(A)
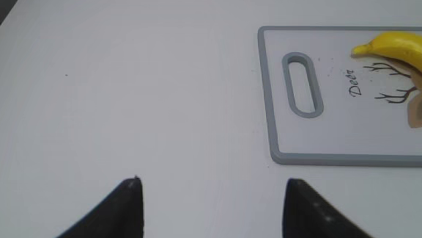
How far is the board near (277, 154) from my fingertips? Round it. 0.28 m
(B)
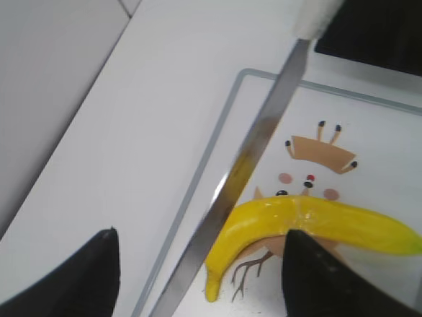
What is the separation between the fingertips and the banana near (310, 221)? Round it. 0.20 m
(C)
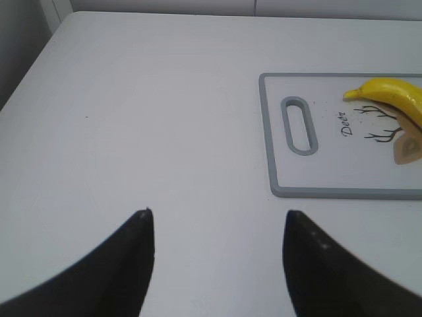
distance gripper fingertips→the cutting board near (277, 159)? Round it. 0.30 m
